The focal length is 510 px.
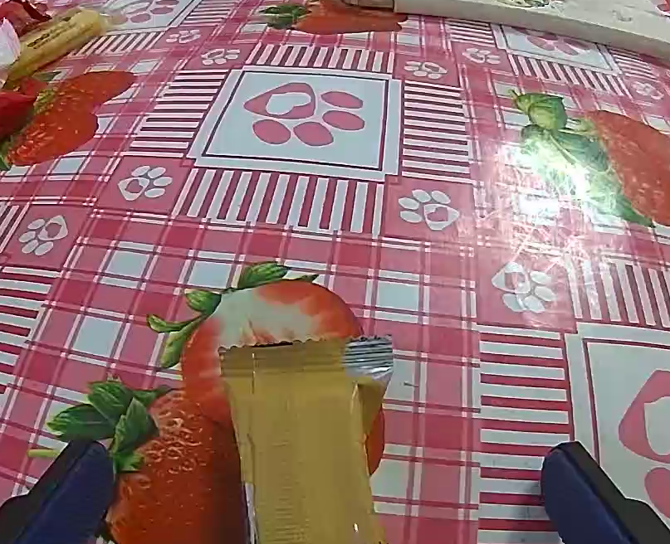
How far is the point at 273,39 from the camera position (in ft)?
0.786

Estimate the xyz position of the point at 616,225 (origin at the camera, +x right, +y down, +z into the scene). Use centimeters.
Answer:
(9.9, -1.7, 16.0)

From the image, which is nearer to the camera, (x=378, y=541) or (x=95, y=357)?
(x=378, y=541)

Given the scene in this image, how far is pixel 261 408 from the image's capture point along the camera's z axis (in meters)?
0.102

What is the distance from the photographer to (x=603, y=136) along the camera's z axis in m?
0.195

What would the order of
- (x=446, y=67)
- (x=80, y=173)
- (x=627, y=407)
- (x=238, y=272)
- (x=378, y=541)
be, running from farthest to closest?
(x=446, y=67) → (x=80, y=173) → (x=238, y=272) → (x=627, y=407) → (x=378, y=541)

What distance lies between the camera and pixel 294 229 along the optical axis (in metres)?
0.156

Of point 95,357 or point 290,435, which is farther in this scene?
point 95,357

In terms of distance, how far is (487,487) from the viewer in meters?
0.107

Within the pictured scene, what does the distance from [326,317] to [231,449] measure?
4.4cm

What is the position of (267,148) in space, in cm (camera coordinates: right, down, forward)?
(-2.4, -4.5, 18.1)

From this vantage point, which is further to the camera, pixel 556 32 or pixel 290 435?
pixel 556 32

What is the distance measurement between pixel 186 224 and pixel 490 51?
182 mm

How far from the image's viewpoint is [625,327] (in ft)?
0.440

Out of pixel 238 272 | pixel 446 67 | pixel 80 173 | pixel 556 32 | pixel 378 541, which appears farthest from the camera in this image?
pixel 556 32

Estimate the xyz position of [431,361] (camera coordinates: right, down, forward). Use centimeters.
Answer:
(2.5, 2.3, 12.8)

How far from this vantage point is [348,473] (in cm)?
9.3

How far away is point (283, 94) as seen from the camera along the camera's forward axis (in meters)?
0.204

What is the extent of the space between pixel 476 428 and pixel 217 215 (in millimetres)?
100

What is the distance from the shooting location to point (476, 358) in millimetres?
129

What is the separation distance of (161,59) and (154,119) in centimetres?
5.8

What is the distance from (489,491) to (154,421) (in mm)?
81

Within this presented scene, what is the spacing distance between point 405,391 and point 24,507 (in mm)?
90
